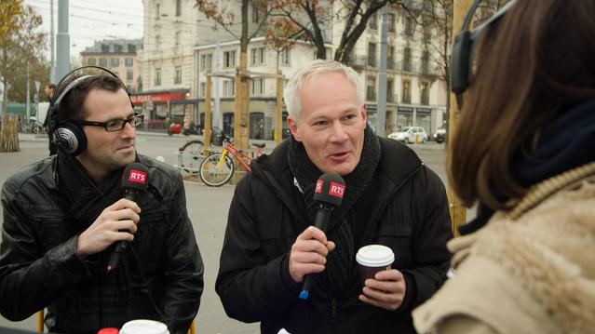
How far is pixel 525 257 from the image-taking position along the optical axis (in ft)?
2.81

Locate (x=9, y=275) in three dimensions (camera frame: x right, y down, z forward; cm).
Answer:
(-116, 44, 220)

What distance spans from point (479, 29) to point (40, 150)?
21.4 meters

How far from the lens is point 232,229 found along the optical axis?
2.26 m

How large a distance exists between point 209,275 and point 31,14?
27.8m

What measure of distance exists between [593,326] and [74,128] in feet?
7.08

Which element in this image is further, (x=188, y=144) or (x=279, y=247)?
(x=188, y=144)

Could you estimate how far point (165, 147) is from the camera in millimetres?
25417

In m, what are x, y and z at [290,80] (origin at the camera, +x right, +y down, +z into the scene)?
(-0.03, -0.38, 2.37)

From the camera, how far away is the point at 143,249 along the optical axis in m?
2.43

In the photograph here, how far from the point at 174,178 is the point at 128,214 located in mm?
582

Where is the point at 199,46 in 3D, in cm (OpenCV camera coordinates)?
(-925, -1145, 5169)

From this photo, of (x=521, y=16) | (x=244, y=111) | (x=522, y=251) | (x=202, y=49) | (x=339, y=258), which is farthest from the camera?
(x=202, y=49)

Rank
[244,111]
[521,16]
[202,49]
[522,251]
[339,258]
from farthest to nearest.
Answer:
[202,49] > [244,111] > [339,258] > [521,16] > [522,251]

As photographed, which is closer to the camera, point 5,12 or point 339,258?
point 339,258

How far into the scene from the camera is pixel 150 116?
57.2 metres

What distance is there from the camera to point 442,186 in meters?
2.33

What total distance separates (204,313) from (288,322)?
241 centimetres

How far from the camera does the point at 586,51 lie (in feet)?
3.14

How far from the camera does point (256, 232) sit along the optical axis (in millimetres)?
2244

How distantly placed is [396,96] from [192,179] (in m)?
44.4

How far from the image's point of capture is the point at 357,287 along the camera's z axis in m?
2.10
